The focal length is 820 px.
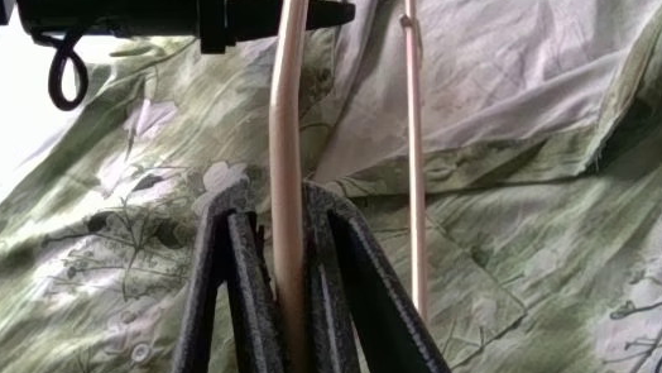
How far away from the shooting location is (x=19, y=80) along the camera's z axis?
743 mm

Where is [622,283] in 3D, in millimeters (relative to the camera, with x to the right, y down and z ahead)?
(120, 42, 358)

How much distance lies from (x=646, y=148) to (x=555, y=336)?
0.10 metres

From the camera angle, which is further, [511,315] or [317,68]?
[317,68]

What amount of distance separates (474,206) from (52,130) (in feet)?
1.35

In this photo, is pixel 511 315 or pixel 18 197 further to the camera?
pixel 18 197

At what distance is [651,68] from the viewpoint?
1.256 feet

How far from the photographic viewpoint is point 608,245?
14.58 inches

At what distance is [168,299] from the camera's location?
1.596 feet

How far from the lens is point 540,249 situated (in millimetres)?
390

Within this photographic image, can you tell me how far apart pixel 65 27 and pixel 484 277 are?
0.967ft

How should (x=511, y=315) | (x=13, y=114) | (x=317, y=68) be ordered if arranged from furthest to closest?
(x=13, y=114) > (x=317, y=68) > (x=511, y=315)

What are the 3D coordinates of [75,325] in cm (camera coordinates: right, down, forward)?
(-16.8, 9.1, 51.4)

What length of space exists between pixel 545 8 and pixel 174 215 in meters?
0.25

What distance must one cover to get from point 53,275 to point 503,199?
0.32 metres

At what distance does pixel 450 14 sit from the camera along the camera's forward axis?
0.51 meters

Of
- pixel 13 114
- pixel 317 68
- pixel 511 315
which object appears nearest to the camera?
pixel 511 315

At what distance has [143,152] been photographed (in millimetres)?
593

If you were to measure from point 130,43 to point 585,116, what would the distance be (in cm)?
41.4

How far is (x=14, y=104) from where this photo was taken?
2.378 feet

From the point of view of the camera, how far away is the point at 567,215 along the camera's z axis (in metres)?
0.39

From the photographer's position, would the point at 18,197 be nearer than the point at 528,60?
No

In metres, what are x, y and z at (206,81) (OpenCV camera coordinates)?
(-0.094, -0.078, 0.607)
